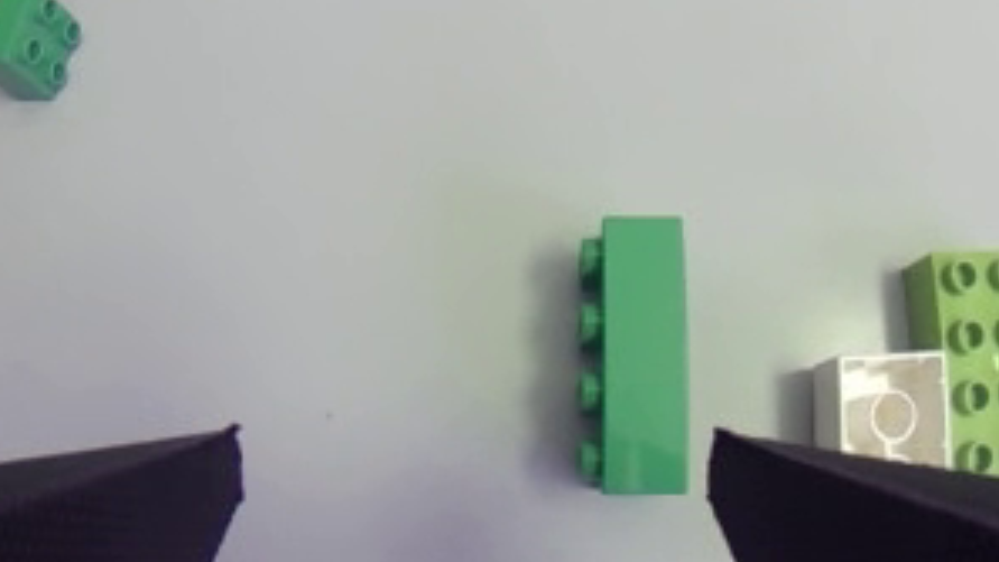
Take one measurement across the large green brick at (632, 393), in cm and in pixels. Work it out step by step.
Physical span ~ 6.1 cm
Endpoints: (632, 217), (632, 493)
Span in the image = 493 - 217 = 276 px
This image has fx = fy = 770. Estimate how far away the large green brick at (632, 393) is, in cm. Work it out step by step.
Distance from the camera = focal length * physical span / span in the image = 770 * 6.1 / 276 = 17.0 cm
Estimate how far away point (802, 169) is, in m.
0.204
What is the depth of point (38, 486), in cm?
6.3
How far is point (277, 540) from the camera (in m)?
0.190
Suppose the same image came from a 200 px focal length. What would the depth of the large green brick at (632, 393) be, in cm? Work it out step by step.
Distance from the camera = focal length * physical span / span in the image = 200 * 6.1 / 276 = 4.4 cm
